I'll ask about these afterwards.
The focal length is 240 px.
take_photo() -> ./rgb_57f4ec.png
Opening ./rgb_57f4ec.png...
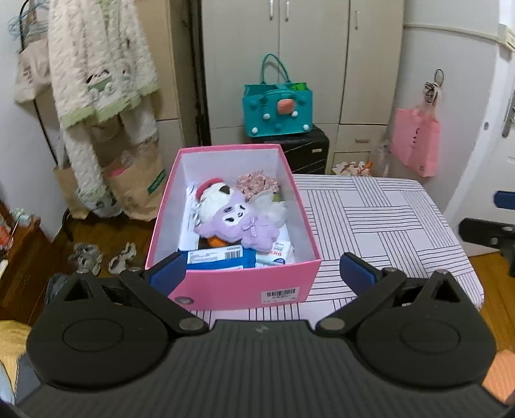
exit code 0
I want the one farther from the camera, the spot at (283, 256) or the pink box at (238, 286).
The spot at (283, 256).
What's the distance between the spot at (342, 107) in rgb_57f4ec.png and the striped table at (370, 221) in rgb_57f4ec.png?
approx 89.8 centimeters
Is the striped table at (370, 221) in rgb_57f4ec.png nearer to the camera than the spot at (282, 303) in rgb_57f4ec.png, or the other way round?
The spot at (282, 303) in rgb_57f4ec.png, it seems.
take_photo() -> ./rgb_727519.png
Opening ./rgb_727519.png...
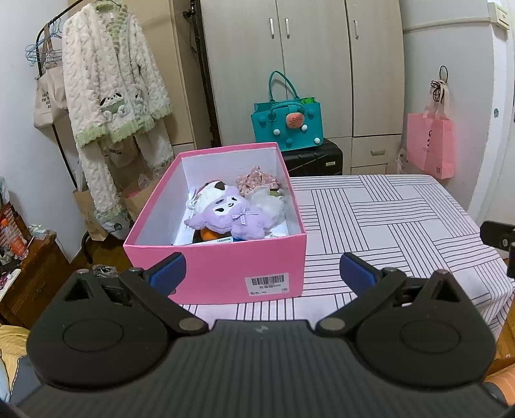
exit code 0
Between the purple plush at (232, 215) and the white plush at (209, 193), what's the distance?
Just about 8.2 centimeters.
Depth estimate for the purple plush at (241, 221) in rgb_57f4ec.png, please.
I'd say 34.7 centimeters.
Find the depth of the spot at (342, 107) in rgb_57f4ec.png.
The spot at (342, 107) in rgb_57f4ec.png sits about 114.4 centimeters away.
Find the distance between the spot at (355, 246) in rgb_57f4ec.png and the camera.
Around 39.9 centimeters.
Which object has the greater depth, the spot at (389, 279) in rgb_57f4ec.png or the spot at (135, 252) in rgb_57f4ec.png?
The farther one is the spot at (135, 252) in rgb_57f4ec.png.
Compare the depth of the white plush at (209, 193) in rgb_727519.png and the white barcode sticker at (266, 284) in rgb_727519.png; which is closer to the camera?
The white barcode sticker is the nearer one.
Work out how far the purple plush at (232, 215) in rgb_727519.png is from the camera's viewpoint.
Its depth is about 33.0 centimeters.
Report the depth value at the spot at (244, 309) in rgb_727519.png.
Close to 27.7 centimeters.
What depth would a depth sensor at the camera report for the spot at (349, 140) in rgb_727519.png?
That's 119.8 centimeters.
